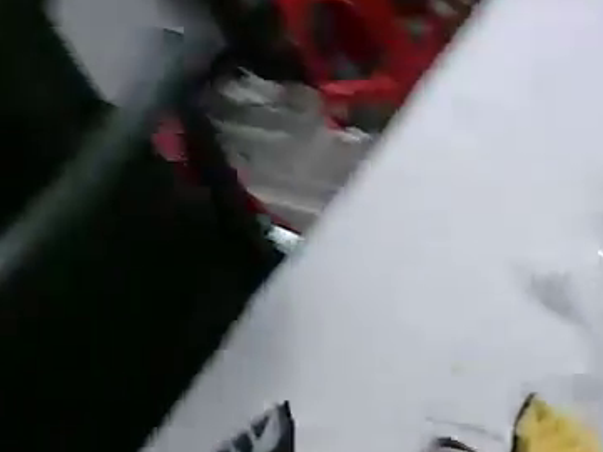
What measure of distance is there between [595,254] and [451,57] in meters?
0.31

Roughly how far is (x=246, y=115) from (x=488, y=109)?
5.384 feet

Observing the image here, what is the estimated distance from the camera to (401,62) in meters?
2.03

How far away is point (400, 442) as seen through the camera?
484mm

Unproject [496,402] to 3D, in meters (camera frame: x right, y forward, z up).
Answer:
(0.126, 0.474, -0.114)

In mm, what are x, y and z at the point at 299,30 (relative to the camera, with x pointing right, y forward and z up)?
(-2, 1953, 488)

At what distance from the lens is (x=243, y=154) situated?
2.15m

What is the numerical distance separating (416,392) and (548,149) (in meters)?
0.24

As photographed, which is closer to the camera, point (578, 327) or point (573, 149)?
point (578, 327)

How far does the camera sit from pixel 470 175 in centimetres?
63.4

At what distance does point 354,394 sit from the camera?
528 mm

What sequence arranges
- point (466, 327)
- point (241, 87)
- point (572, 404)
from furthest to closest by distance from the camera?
point (241, 87), point (466, 327), point (572, 404)

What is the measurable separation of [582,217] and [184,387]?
34.2cm

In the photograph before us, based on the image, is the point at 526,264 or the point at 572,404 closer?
the point at 572,404

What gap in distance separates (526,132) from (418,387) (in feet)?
0.85

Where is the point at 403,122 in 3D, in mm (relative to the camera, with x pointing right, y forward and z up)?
(97, 725, 98)

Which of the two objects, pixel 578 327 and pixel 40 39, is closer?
pixel 578 327

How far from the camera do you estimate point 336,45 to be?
2037 mm

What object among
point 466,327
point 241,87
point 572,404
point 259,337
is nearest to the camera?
point 572,404

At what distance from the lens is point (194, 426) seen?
22.53 inches

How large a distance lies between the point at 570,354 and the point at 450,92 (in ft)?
1.08

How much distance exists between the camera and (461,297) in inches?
21.53

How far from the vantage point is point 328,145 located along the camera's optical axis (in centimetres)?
199.9
